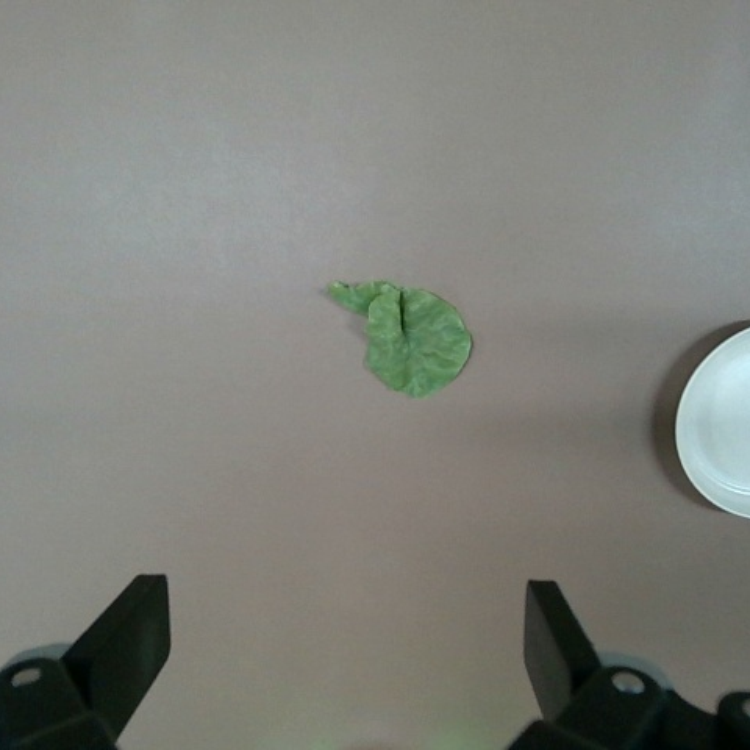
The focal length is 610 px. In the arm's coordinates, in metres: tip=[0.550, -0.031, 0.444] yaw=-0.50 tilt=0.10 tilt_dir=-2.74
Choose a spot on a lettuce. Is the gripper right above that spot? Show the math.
Lettuce: pixel (407, 336)
Where the gripper would land: (402, 371)
Gap right in the image ≈ 0.005 m
Gap up in the image ≈ 0.035 m
Image right, in the arm's axes = (cos(yaw), sin(yaw)) = (cos(-0.50), sin(-0.50)) = (0.878, -0.479)
Image up, in the arm's axes = (-sin(yaw), cos(yaw)) = (0.479, 0.878)
Move = gap right × image right + gap up × image up = 0.005 × (0.878, -0.479) + 0.035 × (0.479, 0.878) = (0.021, 0.028) m
Target = tip + move = (0.550, -0.031) + (0.021, 0.028) = (0.571, -0.003) m
Distance to move = √(0.021² + 0.028²) = 0.035 m
Lined up (within 0.02 m)? 0.035 ≥ 0.02, so no
